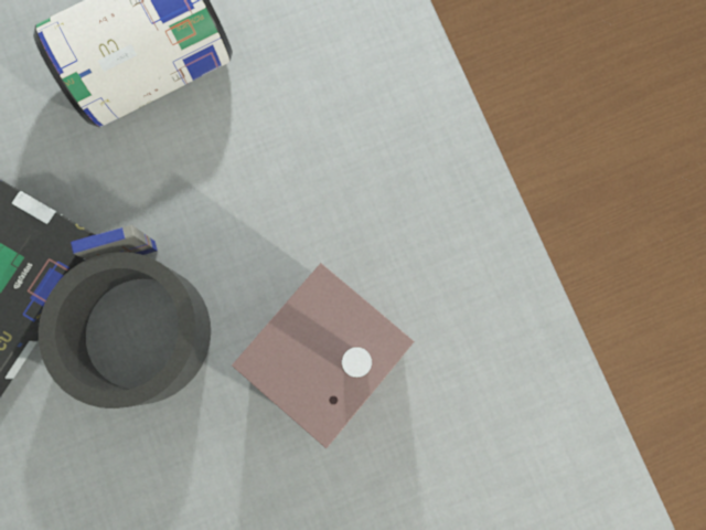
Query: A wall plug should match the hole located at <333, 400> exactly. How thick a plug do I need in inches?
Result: roughly 0.2 inches
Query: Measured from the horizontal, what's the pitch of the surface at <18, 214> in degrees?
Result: roughly 0°
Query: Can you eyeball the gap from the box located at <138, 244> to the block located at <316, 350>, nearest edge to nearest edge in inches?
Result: roughly 4.1 inches
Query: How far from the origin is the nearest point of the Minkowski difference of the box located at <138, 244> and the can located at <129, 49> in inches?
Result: roughly 3.1 inches
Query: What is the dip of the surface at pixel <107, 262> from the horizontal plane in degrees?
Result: roughly 0°
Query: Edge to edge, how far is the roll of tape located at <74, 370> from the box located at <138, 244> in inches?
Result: roughly 0.2 inches
